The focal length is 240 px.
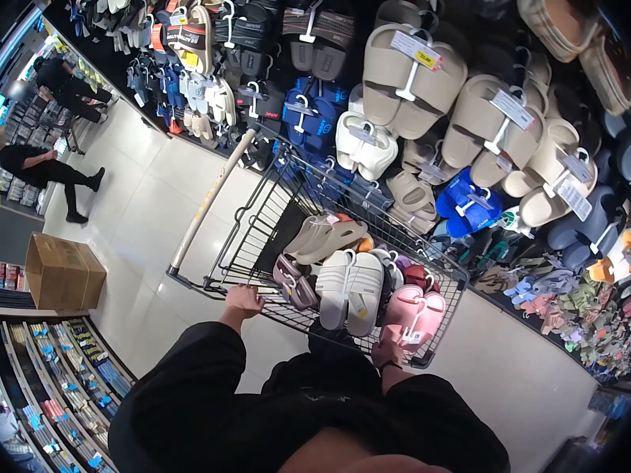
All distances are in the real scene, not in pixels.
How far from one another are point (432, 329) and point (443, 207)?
1.476ft

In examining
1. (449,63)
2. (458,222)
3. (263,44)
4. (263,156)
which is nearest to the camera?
(449,63)

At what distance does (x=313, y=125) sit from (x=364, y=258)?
0.49m

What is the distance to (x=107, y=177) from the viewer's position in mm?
1795

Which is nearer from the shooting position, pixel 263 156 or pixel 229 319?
pixel 229 319

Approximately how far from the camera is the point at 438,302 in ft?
2.31

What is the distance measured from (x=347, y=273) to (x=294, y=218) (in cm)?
27.3

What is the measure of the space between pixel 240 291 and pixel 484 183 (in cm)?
70.2

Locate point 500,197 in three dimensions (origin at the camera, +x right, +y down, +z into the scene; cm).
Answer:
(58.9, -11.6, 59.1)

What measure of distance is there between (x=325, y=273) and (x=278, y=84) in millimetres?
707

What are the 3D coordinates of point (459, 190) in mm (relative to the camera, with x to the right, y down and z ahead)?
(495, -153, 708)

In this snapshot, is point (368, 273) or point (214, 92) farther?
point (214, 92)

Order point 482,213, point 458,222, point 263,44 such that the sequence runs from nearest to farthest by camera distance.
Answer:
point 263,44 < point 482,213 < point 458,222

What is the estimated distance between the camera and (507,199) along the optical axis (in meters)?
0.57

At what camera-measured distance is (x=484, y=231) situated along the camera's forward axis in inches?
33.40

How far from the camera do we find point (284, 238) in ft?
2.74

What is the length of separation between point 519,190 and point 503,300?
38.26 inches

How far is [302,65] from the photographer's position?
53.9cm

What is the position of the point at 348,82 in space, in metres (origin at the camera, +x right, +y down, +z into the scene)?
(0.120, -0.524, 0.700)

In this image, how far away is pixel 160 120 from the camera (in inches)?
56.36

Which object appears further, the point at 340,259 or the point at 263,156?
the point at 263,156

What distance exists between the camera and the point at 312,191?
0.94 meters

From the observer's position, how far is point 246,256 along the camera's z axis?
0.70 meters
